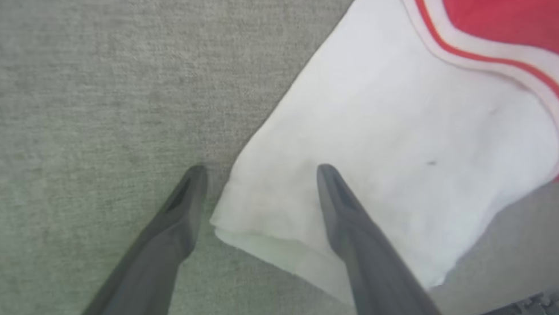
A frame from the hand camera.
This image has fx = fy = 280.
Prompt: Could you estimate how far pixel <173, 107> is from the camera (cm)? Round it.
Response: 10

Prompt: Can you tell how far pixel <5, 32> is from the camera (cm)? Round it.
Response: 9

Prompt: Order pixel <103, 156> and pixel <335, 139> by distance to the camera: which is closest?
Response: pixel <103, 156>

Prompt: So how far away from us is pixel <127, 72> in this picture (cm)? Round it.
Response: 10

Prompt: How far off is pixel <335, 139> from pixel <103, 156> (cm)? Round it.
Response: 9

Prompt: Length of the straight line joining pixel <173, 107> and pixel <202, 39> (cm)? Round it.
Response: 3

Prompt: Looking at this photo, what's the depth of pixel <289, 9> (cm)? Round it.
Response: 11

